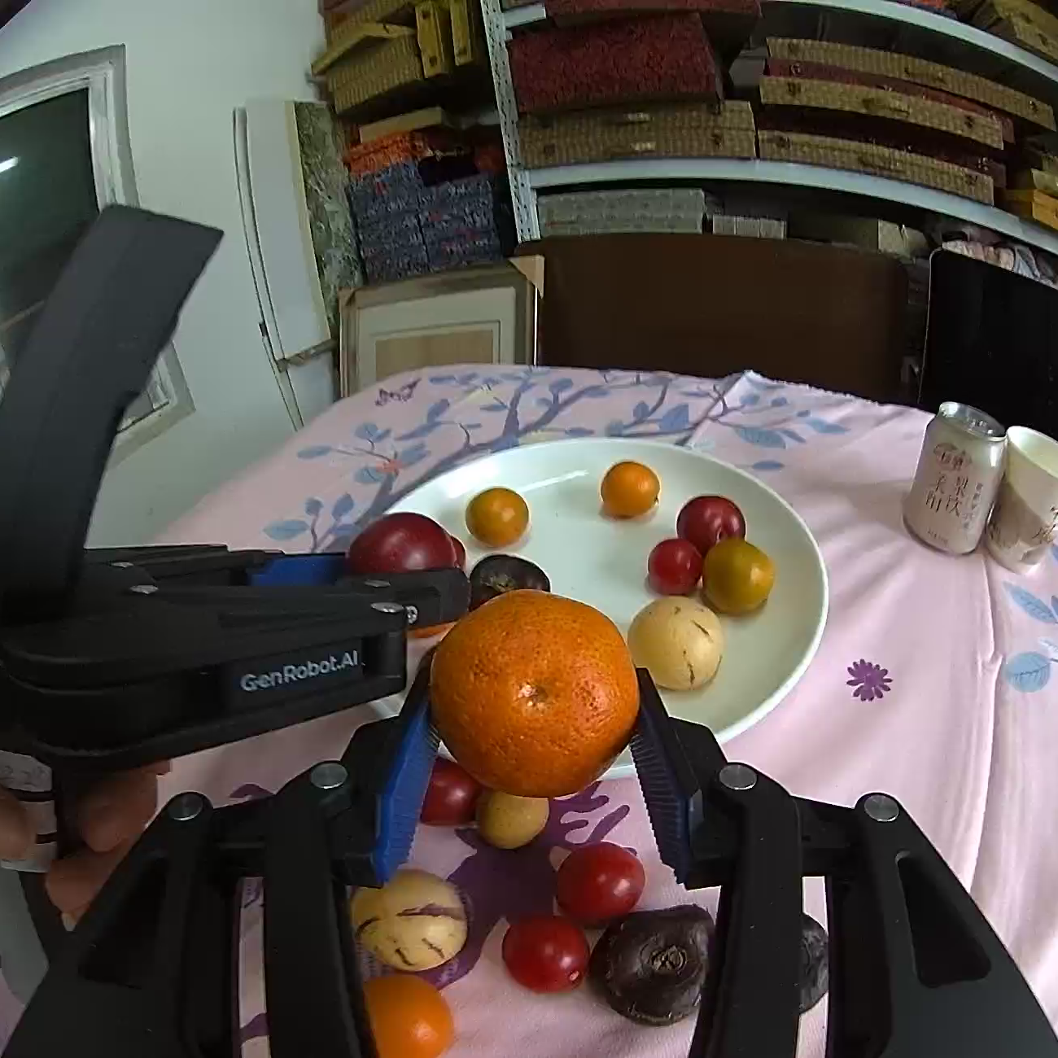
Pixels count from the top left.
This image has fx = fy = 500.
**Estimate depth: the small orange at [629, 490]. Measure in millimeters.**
Around 305 mm.

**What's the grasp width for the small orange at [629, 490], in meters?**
Around 0.037 m.

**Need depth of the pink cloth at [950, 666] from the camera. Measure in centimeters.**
Around 19.3 cm.

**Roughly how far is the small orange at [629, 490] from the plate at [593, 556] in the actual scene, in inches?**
Around 1.9 in.

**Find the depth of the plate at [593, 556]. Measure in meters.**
Around 0.298 m.

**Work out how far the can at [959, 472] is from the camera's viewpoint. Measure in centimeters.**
Around 22.7 cm.

